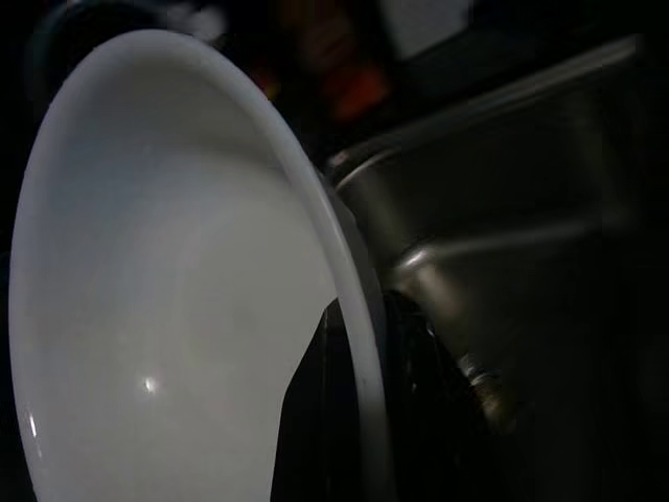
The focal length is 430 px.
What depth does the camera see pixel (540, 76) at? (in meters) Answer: 0.437
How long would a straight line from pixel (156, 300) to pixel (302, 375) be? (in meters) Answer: 0.104
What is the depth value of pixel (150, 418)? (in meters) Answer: 0.152
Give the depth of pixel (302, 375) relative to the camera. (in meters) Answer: 0.071
